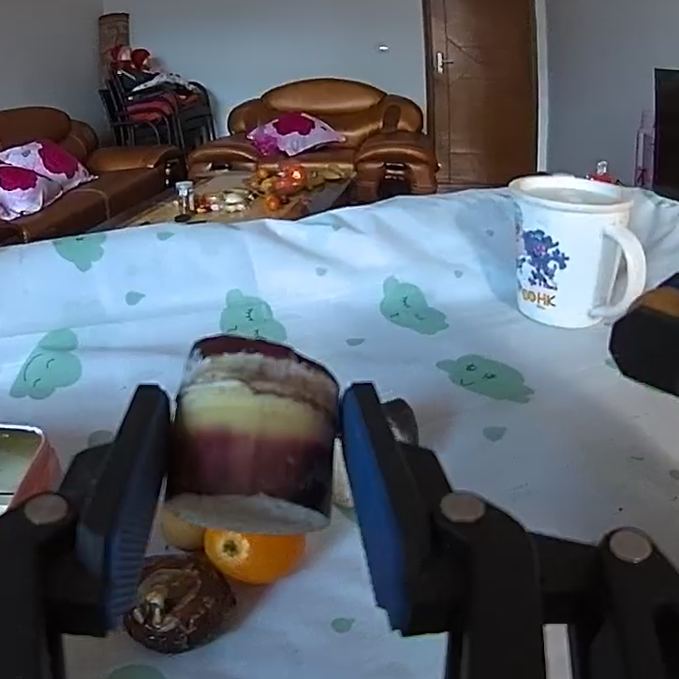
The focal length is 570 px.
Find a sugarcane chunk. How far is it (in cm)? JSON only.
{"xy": [255, 432], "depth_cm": 10.5}
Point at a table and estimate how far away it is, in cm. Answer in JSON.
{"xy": [599, 439], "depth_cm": 24.9}
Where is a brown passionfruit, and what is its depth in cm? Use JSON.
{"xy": [178, 608], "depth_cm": 16.6}
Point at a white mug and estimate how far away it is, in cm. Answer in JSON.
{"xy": [576, 252], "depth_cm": 35.1}
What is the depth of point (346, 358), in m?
0.363
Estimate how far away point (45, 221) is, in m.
2.415
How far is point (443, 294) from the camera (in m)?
0.436
